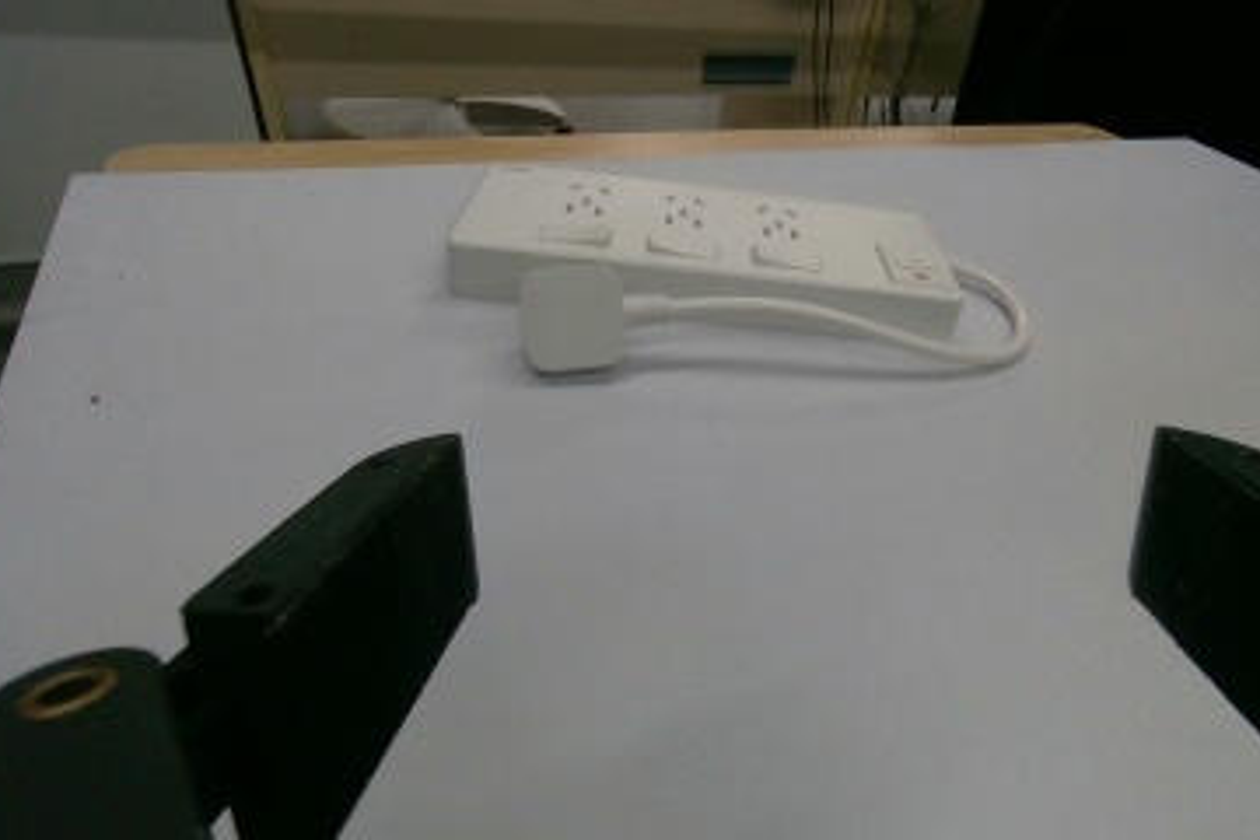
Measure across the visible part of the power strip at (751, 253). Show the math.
True size ~ 21.1 cm
Edge pixels: (456, 228), (951, 271)
Size in pixels = sqrt((951 - 456)**2 + (271 - 228)**2) = 497 px
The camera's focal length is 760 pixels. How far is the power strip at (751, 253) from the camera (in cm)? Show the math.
Distance = focal length * true size / size in pixels = 760 * 21.1 / 497 = 32.3 cm
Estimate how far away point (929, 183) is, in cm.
49.2
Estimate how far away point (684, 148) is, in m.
0.540
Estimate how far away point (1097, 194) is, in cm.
52.2
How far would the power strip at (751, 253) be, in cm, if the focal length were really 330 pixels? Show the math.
Distance = focal length * true size / size in pixels = 330 * 21.1 / 497 = 14.0 cm
